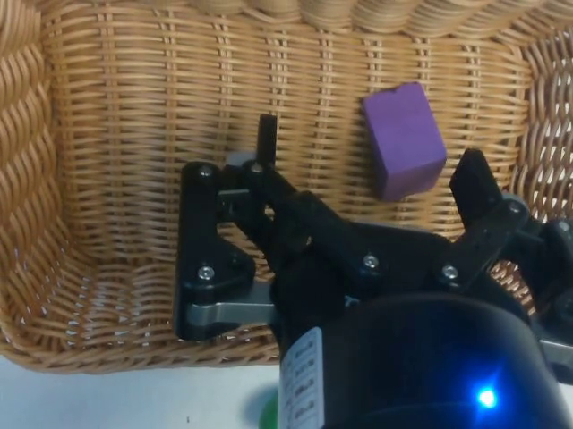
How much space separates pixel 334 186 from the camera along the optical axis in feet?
0.932

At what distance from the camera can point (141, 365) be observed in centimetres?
25.2

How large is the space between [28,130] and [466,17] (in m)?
0.201

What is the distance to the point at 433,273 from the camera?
0.134m

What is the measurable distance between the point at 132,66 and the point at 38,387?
0.208m

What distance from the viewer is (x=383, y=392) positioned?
4.03 inches

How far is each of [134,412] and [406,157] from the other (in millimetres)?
239

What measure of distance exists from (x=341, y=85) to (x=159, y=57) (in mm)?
86

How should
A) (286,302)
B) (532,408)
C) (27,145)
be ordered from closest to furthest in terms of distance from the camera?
(532,408) < (286,302) < (27,145)

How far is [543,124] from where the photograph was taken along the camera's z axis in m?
0.279

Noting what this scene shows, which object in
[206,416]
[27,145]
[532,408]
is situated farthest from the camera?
[206,416]

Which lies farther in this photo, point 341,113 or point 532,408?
point 341,113

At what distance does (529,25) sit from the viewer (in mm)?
261

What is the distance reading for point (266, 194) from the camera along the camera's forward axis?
173 mm

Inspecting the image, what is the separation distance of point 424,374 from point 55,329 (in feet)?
0.659

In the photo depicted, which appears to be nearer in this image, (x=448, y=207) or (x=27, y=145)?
(x=27, y=145)

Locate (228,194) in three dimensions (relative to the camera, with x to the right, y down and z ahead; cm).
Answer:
(-1.9, -1.0, 17.7)

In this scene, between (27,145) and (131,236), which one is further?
(131,236)

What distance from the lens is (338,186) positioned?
28.5 cm

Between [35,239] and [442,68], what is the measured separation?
0.209 metres

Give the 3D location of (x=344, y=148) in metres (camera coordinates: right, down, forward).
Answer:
(0.028, -0.038, 0.276)

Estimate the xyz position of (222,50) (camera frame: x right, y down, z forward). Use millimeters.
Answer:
(-30, -80, 251)

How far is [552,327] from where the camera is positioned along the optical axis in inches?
5.72
